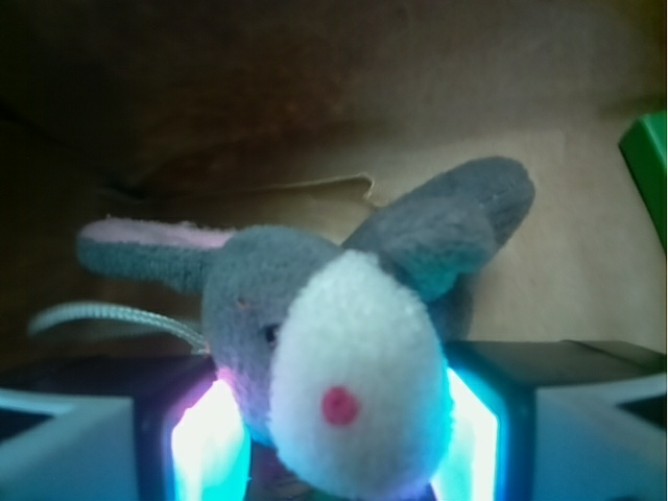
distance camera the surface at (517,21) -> Roughly 9.0 cm.
